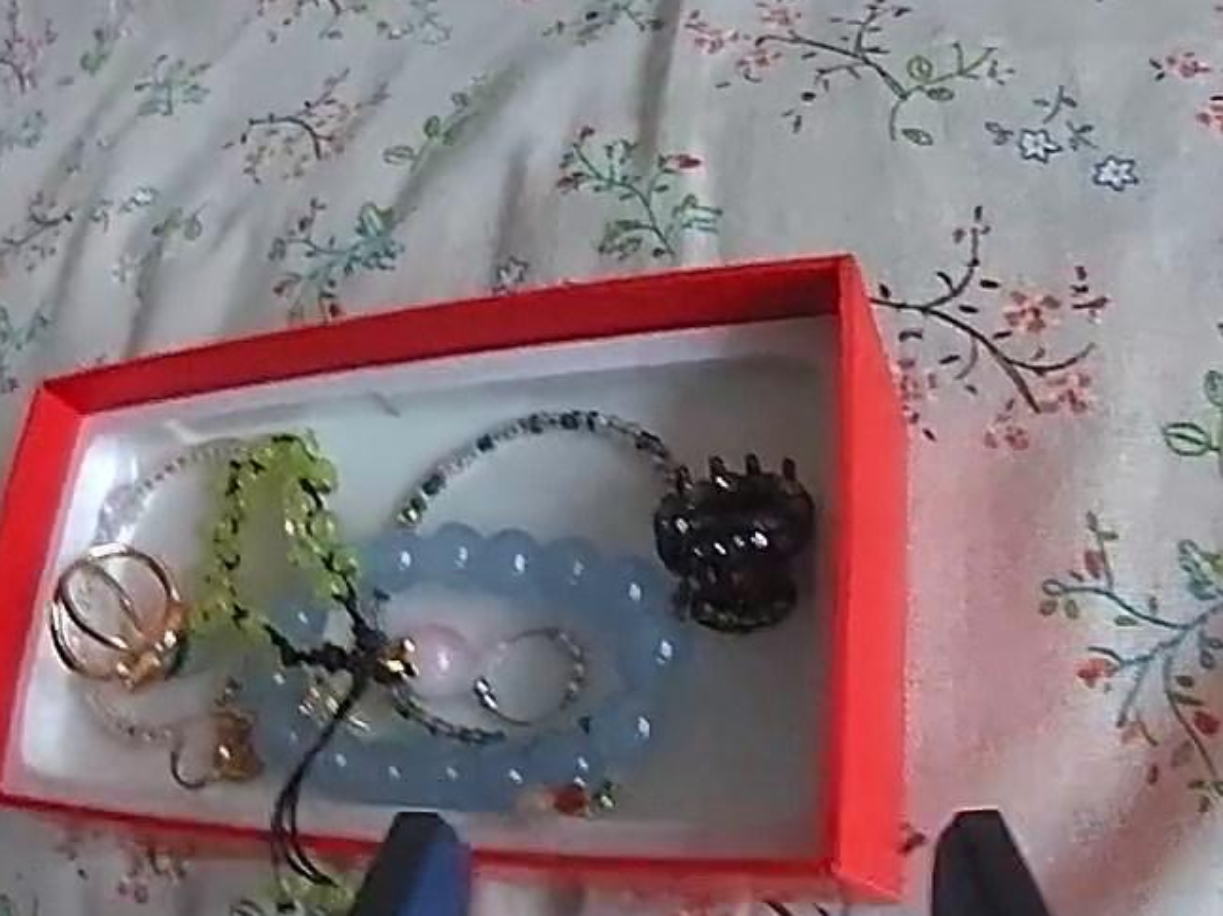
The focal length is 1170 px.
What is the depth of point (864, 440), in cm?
17.1
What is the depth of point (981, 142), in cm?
24.4
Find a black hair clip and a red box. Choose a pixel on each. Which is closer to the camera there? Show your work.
Black hair clip: pixel (735, 536), depth ≈ 17.2 cm
Red box: pixel (839, 852), depth ≈ 14.4 cm
Compare the depths: 14.4 < 17.2
Answer: red box
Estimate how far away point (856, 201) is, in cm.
24.6
